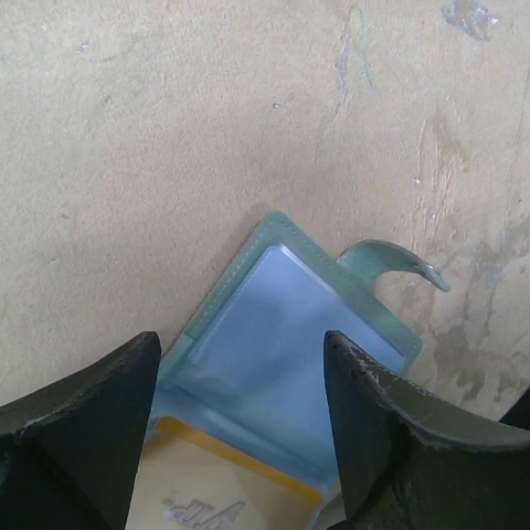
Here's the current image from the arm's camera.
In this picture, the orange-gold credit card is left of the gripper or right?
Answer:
Left
